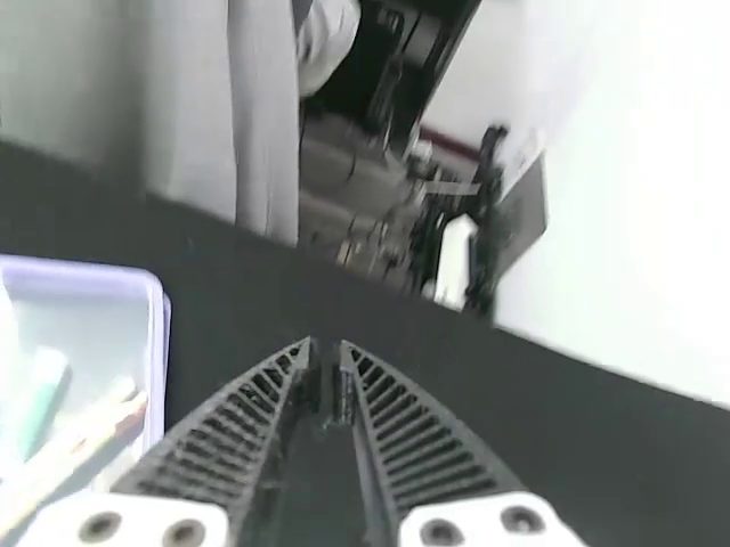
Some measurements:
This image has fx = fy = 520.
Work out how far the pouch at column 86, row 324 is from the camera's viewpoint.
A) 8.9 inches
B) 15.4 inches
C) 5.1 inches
B
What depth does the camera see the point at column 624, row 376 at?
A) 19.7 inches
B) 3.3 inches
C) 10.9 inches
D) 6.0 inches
A
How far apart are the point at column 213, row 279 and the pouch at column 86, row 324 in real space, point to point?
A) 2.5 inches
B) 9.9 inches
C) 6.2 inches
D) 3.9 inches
D
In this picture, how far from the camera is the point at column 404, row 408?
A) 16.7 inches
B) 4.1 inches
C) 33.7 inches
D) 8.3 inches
B
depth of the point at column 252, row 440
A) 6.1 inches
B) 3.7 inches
B
